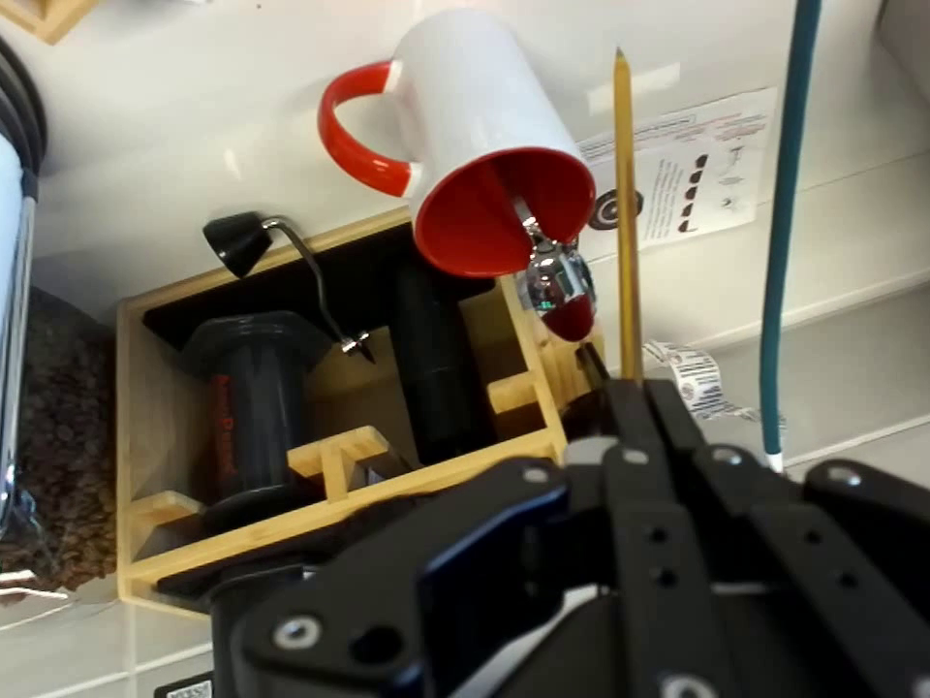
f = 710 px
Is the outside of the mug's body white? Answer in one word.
Yes
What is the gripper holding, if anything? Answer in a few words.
A thin, pointed gold-coloured stick
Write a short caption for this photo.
Coffee gear beside a robot gripper
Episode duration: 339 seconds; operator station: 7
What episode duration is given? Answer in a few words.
339 seconds
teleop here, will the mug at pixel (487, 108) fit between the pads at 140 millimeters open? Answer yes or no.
Yes.
